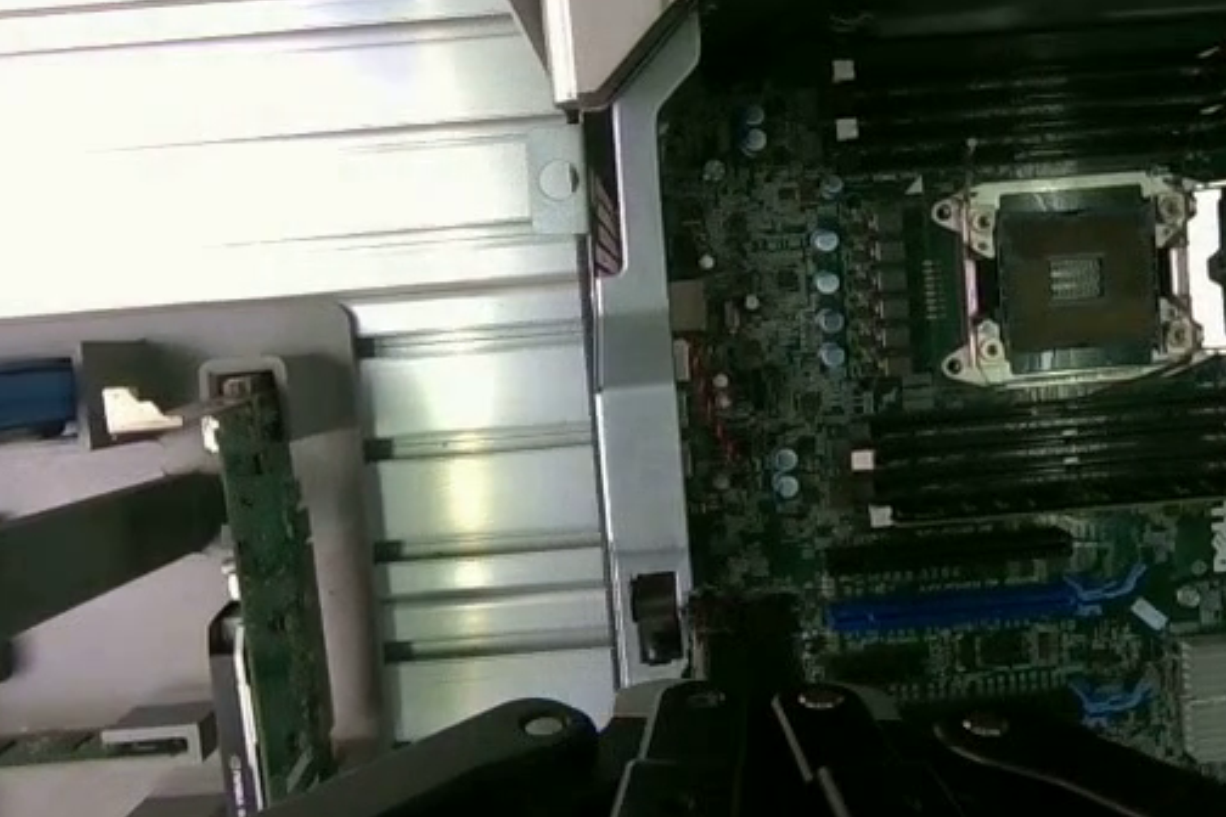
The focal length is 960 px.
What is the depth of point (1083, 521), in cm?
35.2
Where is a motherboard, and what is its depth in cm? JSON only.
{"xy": [1064, 327], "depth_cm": 34.9}
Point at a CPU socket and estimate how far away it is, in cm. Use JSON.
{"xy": [1073, 263], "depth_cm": 34.8}
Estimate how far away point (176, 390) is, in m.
0.36
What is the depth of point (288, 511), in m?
0.33
